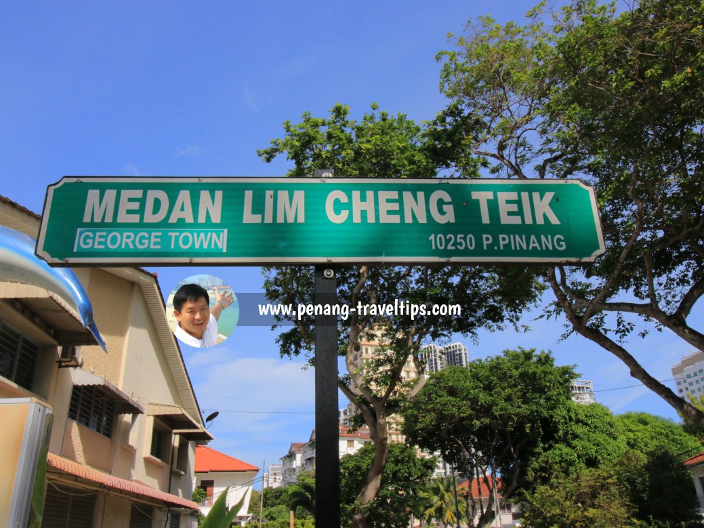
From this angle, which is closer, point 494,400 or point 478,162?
point 478,162

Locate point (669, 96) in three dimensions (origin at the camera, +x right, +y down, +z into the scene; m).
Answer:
(6.02, -3.17, 10.51)

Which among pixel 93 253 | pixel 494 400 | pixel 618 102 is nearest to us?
pixel 93 253

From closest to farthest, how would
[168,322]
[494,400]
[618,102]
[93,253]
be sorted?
[93,253] → [618,102] → [168,322] → [494,400]

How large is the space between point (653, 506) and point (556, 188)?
27.8 metres

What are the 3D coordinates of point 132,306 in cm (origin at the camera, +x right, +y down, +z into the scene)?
(-497, 97, 1261)

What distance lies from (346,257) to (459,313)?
13120 mm

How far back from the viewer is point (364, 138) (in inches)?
581

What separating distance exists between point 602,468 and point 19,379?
23604 mm

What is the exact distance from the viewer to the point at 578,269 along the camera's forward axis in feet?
42.5

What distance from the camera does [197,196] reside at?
2.66 meters

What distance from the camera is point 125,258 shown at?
2.51 m

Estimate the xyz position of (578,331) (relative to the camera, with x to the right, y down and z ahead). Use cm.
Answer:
(516, 153, 1265)

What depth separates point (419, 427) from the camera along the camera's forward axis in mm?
28455

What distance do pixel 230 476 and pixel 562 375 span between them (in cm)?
2153

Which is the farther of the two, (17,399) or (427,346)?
(427,346)

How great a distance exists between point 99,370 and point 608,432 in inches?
1015

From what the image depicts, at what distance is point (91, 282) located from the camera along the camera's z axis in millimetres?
11320

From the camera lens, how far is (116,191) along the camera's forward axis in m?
2.66

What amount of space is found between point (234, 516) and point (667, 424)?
4824cm

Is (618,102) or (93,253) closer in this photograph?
(93,253)

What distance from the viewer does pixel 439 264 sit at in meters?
2.59

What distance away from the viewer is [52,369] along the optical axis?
8.82 metres
